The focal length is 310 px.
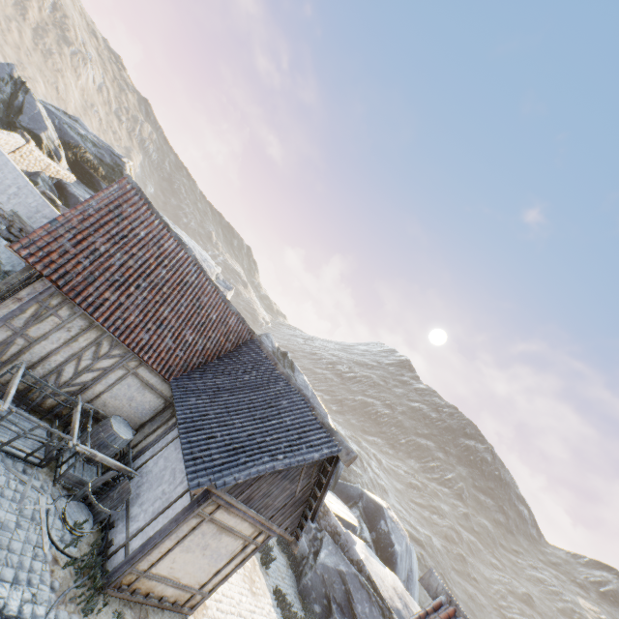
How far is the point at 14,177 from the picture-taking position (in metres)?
11.5

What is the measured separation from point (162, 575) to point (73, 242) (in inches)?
343

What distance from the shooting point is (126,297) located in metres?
9.29

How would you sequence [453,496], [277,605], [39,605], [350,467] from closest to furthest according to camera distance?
1. [39,605]
2. [277,605]
3. [350,467]
4. [453,496]

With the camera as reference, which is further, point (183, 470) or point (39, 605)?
point (183, 470)

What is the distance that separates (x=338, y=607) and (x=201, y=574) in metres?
10.6

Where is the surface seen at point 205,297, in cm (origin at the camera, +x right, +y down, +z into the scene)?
(-407, -47, 1210)

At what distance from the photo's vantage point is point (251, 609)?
1091cm

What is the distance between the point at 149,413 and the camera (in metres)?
10.3

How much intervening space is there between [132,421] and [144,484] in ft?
7.51

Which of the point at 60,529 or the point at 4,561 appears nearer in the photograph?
the point at 4,561

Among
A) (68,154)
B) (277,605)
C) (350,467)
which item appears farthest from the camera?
(350,467)

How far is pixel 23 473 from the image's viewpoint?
7105 millimetres

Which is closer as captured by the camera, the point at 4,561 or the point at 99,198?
the point at 4,561

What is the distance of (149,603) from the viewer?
7523 millimetres

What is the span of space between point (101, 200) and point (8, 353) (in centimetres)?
476

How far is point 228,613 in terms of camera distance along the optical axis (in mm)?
9758

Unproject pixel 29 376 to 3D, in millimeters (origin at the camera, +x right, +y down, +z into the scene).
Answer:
(-7499, 1800, 8289)

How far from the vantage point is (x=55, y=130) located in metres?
21.8

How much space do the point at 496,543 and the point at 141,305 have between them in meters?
88.7

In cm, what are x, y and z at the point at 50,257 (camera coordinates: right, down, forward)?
(-645, -129, 771)

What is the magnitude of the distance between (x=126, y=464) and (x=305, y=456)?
5728mm

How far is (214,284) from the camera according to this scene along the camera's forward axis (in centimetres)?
1262
